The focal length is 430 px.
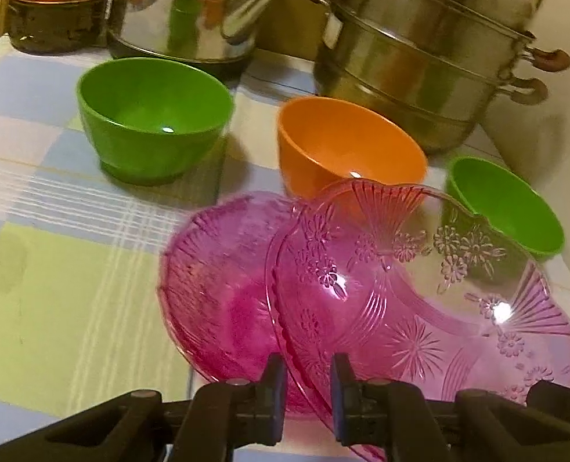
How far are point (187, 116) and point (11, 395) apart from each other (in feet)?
1.028

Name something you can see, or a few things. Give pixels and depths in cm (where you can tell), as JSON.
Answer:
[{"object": "orange bowl", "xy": [352, 146], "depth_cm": 45.4}, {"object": "checked tablecloth", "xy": [3, 268], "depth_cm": 27.6}, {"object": "tiered steel steamer", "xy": [427, 42], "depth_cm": 45.3}, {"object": "see-through pink plate", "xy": [415, 297]}, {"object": "green bowl", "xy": [154, 117], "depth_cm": 43.3}]

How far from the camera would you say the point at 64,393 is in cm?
23.1

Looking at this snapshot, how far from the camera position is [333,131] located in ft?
1.476

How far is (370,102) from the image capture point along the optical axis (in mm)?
524

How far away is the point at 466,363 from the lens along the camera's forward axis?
213 millimetres

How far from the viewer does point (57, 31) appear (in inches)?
19.45

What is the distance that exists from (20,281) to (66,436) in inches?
9.99

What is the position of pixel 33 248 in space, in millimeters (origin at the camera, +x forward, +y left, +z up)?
(299, 197, -11)

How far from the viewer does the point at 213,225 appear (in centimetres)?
31.7

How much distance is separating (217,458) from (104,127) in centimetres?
31.0

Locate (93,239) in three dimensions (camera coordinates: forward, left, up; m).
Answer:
(0.325, 0.155, -0.005)

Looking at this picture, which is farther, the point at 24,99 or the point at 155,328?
the point at 24,99

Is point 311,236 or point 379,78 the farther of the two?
point 379,78

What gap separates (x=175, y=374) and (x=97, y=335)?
0.198 feet

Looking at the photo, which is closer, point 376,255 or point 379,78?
point 376,255

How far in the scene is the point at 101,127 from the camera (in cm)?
32.1

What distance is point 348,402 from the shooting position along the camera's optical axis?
99 mm
